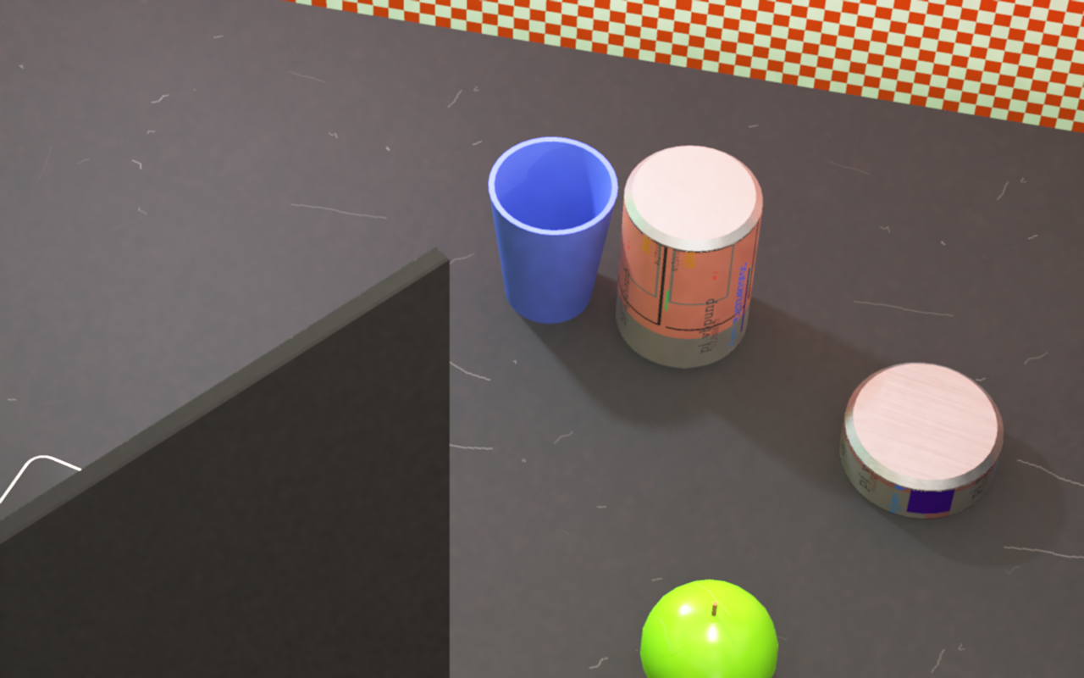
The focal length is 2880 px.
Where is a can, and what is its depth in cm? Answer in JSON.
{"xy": [920, 441], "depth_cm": 153.2}
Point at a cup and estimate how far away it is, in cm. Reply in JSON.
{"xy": [551, 202], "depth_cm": 161.5}
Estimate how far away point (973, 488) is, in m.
1.529
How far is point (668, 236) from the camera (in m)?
1.518
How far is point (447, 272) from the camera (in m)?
1.049
